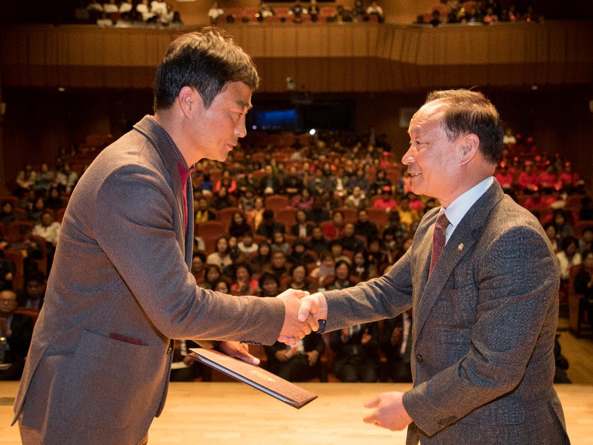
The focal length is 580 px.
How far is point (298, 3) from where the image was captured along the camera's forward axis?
51.5ft

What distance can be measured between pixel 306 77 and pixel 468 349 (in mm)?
13892

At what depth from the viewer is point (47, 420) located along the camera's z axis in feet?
4.24

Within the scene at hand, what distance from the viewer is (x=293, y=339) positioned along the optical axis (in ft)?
5.41

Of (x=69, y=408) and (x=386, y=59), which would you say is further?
(x=386, y=59)

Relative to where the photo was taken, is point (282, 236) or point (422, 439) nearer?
point (422, 439)

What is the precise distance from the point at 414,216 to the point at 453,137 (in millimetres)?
7594

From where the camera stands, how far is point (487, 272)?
4.42ft

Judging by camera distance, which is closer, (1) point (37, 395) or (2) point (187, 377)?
(1) point (37, 395)

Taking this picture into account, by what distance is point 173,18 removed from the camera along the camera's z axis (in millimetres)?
14840

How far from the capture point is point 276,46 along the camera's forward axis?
14.3 metres

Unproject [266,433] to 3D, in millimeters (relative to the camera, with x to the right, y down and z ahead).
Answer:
(-155, 1103, 3046)

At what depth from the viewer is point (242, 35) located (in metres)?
14.3

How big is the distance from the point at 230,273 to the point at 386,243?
2.17 metres

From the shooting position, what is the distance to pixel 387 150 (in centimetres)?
1614

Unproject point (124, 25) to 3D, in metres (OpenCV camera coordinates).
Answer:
(-4.20, -4.82, 14.27)

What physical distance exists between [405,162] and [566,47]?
1348 cm

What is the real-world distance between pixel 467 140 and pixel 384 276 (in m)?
0.67

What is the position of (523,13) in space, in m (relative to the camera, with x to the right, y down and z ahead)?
(5.68, -5.22, 14.48)

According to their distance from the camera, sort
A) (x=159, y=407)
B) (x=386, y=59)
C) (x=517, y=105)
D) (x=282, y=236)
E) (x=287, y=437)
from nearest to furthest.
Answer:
(x=159, y=407), (x=287, y=437), (x=282, y=236), (x=386, y=59), (x=517, y=105)

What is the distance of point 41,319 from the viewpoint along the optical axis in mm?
1383

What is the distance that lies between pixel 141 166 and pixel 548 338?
3.52 ft

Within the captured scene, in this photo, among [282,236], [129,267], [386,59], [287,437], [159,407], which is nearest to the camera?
[129,267]
